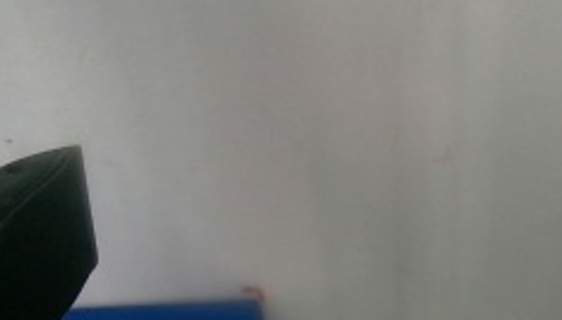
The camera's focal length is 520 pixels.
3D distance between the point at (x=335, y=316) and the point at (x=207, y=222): 7.3 cm.
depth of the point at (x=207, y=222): 22.4 cm.
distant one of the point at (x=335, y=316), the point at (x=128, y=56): The point at (x=335, y=316).
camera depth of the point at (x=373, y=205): 21.2 cm.
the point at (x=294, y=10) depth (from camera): 18.2 cm.
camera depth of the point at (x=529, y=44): 17.8 cm.
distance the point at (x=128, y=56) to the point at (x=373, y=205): 11.2 cm.
